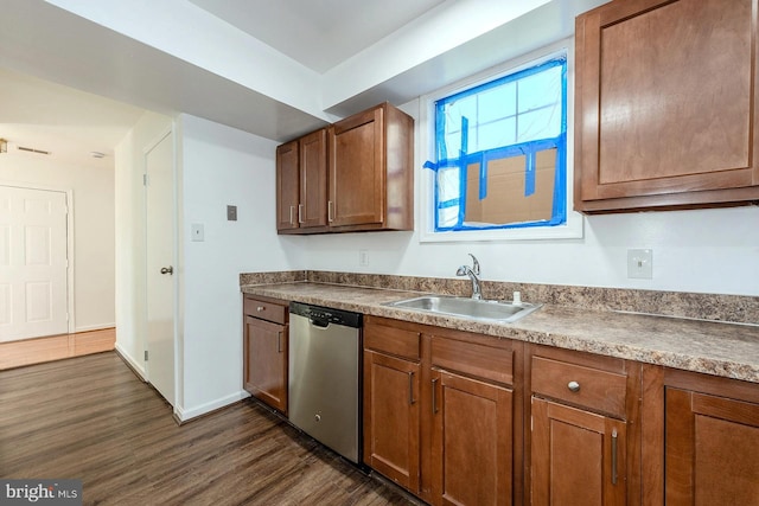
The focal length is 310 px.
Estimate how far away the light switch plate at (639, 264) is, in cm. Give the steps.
Opposite edges: (641, 248), (640, 279)
Physical size: about 13.9 cm
Apparent size = sqrt((641 - 640)^2 + (279 - 248)^2) = 31 px
Distance = focal length * physical size / apparent size = 310 * 13.9 / 31 = 139.0 cm
